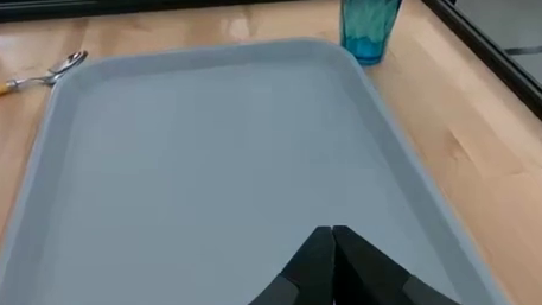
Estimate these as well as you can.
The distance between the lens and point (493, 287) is 0.26 metres.
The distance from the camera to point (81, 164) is 0.38 metres.
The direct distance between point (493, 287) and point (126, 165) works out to 0.33 metres.
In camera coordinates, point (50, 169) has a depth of 0.36 metres.
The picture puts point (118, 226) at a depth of 0.33 metres.
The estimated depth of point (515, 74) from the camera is 0.47 metres.
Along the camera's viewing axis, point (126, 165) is 0.38 metres out.
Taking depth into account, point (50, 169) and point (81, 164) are 0.03 metres apart.
